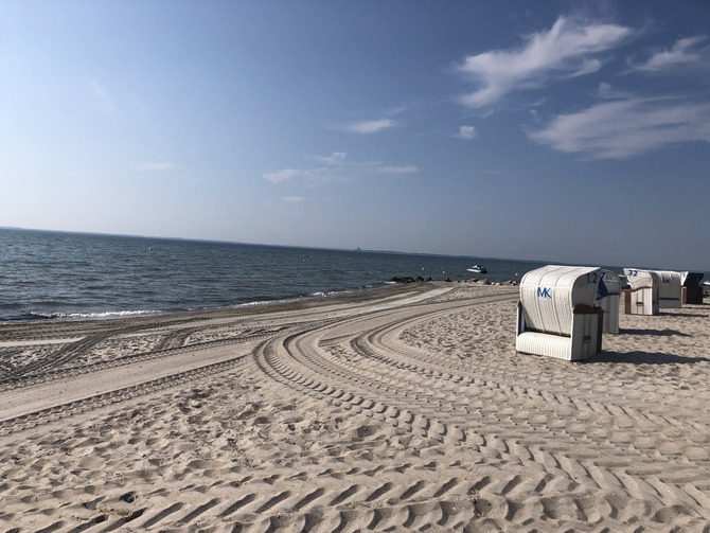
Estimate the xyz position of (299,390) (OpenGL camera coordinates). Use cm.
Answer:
(-98, -218, -832)

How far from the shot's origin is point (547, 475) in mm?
4742

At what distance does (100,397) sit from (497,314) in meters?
15.3

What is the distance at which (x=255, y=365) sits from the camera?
10578 millimetres

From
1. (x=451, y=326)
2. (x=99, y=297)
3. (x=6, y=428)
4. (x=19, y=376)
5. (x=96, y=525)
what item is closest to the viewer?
(x=96, y=525)

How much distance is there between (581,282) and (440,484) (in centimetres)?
786

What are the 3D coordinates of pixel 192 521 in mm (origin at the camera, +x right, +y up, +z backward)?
(-1346, -2113, -3924)

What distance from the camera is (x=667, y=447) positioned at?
5574 mm

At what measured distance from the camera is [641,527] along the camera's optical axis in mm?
3836

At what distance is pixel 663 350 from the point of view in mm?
11773

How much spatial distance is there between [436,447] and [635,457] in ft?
7.25

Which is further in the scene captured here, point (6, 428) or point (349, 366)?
point (349, 366)

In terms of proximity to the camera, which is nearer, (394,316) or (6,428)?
(6,428)

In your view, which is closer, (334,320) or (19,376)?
(19,376)

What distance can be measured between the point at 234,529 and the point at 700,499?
4139mm

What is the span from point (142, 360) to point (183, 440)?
223 inches

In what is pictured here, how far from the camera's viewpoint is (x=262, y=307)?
23.1 metres

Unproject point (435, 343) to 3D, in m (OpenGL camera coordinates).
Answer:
(2.14, -2.07, -12.70)

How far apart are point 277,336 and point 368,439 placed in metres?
9.14

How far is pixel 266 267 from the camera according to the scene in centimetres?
5953

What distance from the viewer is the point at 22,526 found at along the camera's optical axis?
396 centimetres

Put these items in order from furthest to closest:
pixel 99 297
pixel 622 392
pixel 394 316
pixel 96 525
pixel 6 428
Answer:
pixel 99 297
pixel 394 316
pixel 622 392
pixel 6 428
pixel 96 525

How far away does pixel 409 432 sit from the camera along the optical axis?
19.7 feet
